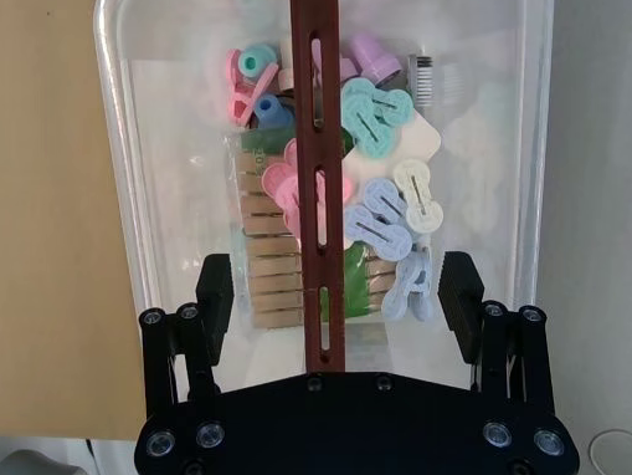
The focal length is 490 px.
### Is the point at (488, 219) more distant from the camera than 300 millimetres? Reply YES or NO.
YES

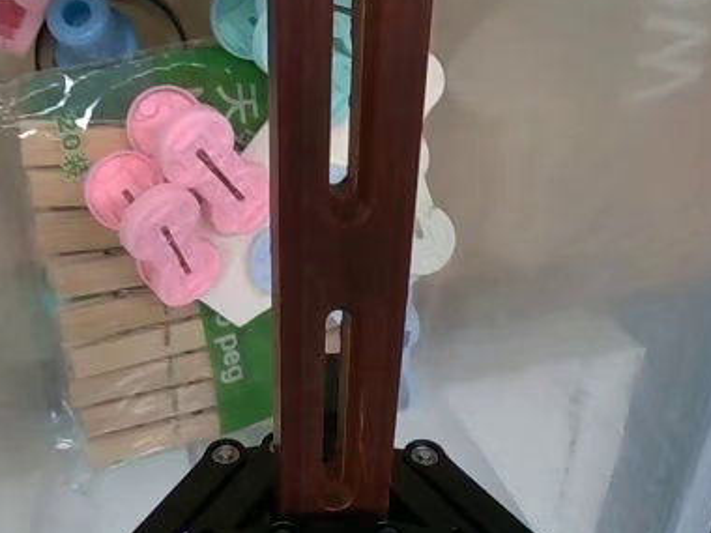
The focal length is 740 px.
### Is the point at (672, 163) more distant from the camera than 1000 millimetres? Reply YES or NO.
NO

